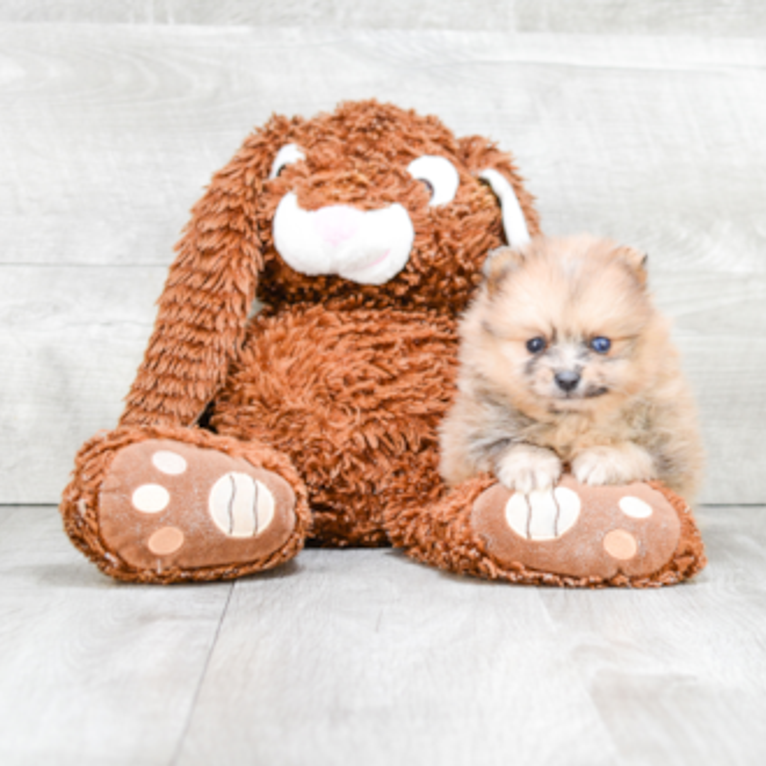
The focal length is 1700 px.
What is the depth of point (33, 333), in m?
1.150
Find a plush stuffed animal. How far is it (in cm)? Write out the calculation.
Location: (340, 377)
Edge pixels: (177, 251), (674, 581)
Size in the image = √((674 - 177)² + (581 - 251)²) = 597 px
True size ≈ 35.5 cm
Depth = focal length × true size / size in the image = 1700 × 35.5 / 597 = 101.1 cm
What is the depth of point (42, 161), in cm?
113.7
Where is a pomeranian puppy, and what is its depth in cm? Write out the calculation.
Location: (569, 374)
Edge pixels: (502, 249), (627, 481)
Size in the image = √((627 - 502)² + (481 - 249)²) = 264 px
True size ≈ 14.9 cm
Depth = focal length × true size / size in the image = 1700 × 14.9 / 264 = 95.9 cm
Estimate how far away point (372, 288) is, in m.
1.035
